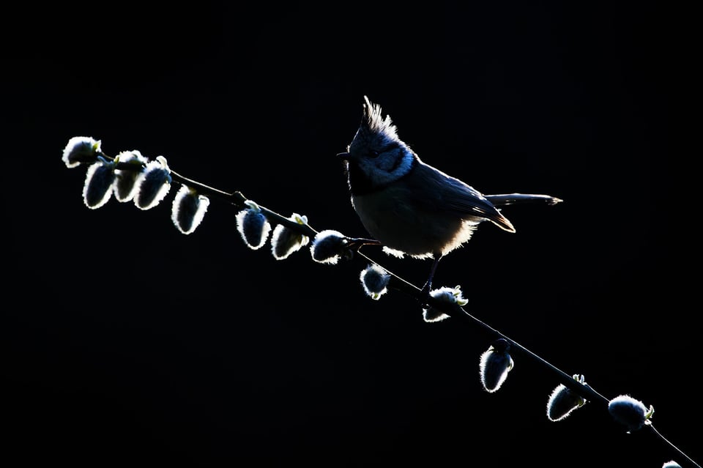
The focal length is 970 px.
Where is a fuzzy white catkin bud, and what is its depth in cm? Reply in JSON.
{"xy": [495, 365], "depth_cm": 45.6}
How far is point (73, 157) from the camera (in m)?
0.462
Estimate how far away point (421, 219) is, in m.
0.674
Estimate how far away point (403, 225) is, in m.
0.663
